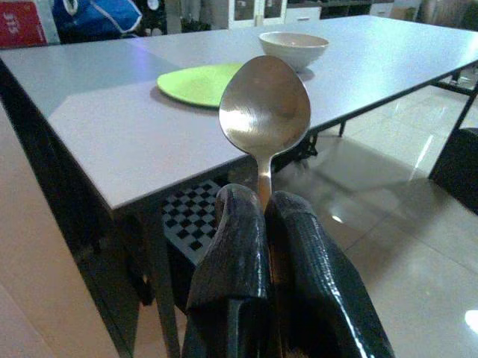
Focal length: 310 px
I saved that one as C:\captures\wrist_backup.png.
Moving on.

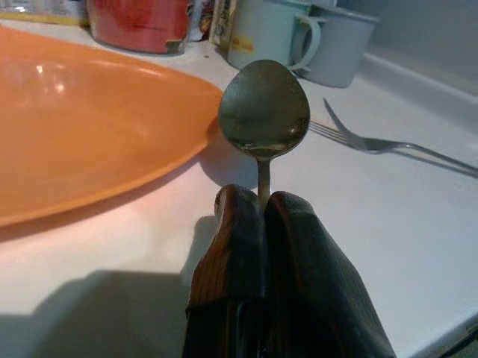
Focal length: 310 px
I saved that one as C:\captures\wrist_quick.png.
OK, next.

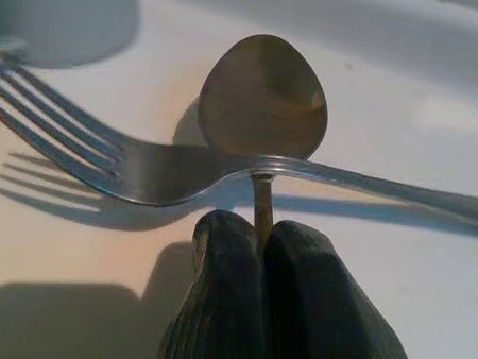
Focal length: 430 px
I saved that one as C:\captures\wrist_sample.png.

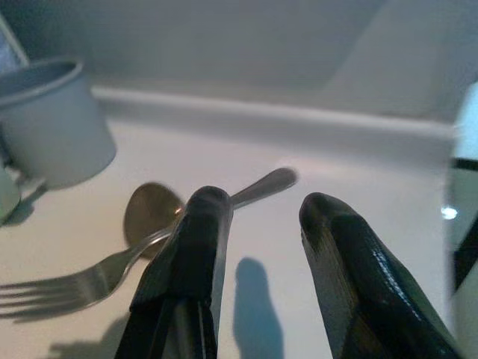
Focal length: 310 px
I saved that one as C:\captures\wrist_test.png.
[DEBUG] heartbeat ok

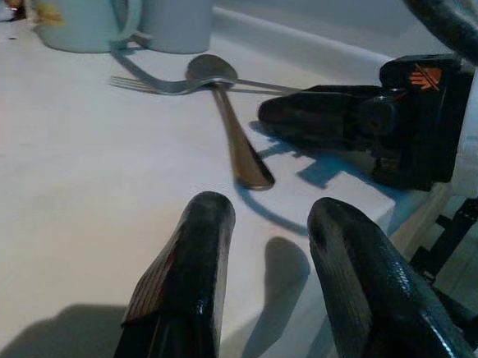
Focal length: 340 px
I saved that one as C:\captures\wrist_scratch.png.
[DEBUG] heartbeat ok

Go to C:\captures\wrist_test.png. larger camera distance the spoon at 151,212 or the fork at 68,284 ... the spoon
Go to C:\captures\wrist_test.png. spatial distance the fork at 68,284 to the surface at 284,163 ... 6.4in
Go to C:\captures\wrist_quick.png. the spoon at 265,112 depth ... 5.5in
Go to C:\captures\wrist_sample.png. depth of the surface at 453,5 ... 7.7in
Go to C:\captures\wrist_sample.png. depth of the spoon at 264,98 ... 5.7in
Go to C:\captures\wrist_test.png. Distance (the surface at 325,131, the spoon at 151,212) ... 5.4in
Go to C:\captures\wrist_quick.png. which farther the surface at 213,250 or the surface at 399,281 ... the surface at 399,281
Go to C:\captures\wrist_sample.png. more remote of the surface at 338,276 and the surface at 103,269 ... the surface at 103,269
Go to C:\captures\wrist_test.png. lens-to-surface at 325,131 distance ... 8.8in
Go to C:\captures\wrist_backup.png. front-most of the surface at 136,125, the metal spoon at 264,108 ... the metal spoon at 264,108
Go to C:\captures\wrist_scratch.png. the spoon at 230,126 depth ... 8.1in
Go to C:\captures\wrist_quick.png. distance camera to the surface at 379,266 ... 5.4in
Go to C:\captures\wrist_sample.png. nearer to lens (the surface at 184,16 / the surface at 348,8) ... the surface at 348,8
